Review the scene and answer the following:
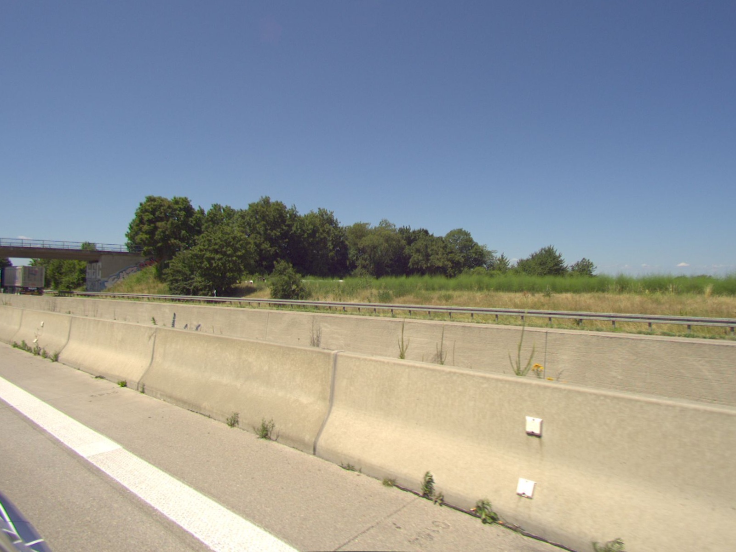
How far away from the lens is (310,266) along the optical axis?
75178mm

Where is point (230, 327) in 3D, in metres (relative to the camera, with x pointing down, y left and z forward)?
(0.97, 2.68, 8.91)

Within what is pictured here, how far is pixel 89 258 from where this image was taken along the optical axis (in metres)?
66.8

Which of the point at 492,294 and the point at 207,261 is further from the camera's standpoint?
the point at 207,261

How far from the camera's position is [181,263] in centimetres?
5445

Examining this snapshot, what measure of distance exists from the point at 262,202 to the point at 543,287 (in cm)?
5288

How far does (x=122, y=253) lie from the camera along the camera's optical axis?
67537mm

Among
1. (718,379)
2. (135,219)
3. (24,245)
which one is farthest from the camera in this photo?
(135,219)

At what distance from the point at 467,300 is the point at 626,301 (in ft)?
33.6

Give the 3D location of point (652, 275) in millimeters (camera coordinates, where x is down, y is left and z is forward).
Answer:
(-52, -17927, 29293)

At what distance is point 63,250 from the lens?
63971 millimetres

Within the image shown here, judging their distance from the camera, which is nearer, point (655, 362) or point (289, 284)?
point (655, 362)

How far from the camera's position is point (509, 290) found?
3556 centimetres

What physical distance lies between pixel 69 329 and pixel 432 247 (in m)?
69.4

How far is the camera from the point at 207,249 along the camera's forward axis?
51044mm

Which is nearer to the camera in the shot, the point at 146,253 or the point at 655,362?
the point at 655,362

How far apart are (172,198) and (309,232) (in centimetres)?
2065

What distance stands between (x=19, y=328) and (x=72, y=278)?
79134 millimetres

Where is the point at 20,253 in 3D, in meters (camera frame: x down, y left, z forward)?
(-3.06, 48.16, 62.86)

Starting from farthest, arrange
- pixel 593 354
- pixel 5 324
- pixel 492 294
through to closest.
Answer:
pixel 492 294 > pixel 5 324 > pixel 593 354

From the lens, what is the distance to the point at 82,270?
79.0 metres

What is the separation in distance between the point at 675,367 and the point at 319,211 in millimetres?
76911

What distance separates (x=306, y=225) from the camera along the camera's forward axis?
72455 millimetres
